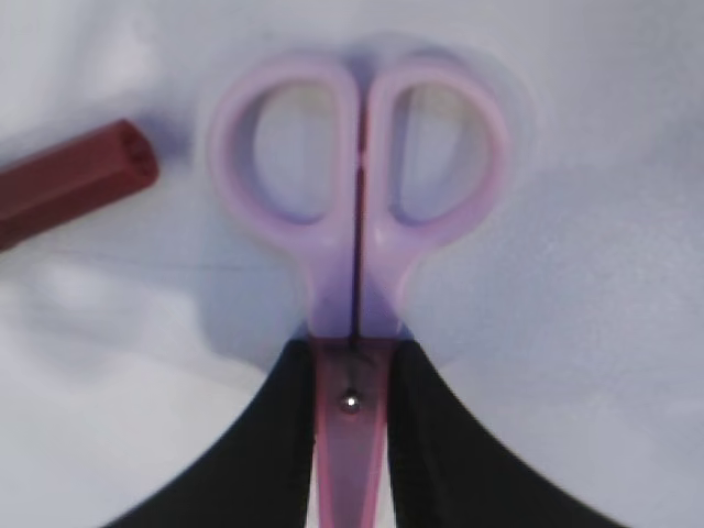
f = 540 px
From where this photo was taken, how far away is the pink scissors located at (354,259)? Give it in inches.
4.1 inches
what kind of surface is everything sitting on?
It's a plain, pale whitish surface with soft bluish shadows.
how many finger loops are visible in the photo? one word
Two
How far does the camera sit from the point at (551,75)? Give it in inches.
3.7 inches
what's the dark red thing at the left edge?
It's a dark red, stick-like object with a hollow-looking end, possibly a pen or marker.
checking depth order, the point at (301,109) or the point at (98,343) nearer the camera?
the point at (301,109)
